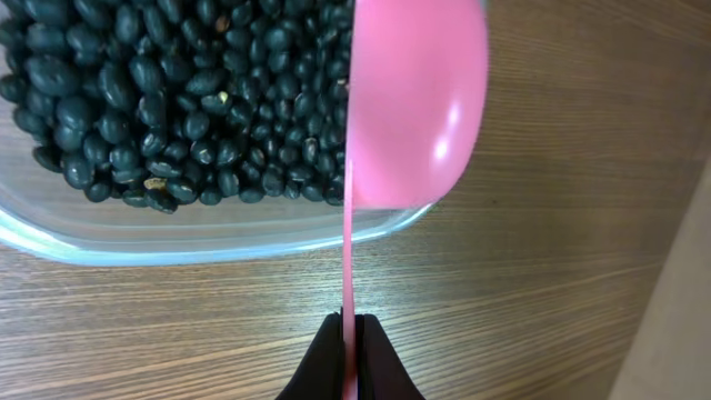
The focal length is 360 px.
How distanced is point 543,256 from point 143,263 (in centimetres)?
31.2

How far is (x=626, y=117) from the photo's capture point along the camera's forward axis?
0.989ft

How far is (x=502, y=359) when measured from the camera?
34.0cm

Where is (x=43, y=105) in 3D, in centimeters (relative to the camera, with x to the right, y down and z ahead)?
(-8.7, -2.7, 10.1)

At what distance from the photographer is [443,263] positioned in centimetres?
26.6

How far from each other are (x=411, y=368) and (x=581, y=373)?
0.267 metres

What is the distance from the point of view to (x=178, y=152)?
0.398ft

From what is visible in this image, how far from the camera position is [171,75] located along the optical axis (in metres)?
0.116

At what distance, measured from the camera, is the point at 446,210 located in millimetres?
250

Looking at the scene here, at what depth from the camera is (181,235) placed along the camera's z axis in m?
0.115

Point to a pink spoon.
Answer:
[417, 111]

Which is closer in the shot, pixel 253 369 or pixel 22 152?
pixel 22 152

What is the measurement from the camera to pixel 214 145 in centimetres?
13.0

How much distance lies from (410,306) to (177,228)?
19.2 cm

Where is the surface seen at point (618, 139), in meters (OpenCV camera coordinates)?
(0.229, -0.051, 0.306)

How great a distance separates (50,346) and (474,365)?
0.309m

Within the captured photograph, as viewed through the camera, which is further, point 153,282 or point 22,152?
point 153,282

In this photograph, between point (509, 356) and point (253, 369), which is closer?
point (253, 369)

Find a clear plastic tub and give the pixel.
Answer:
(167, 240)
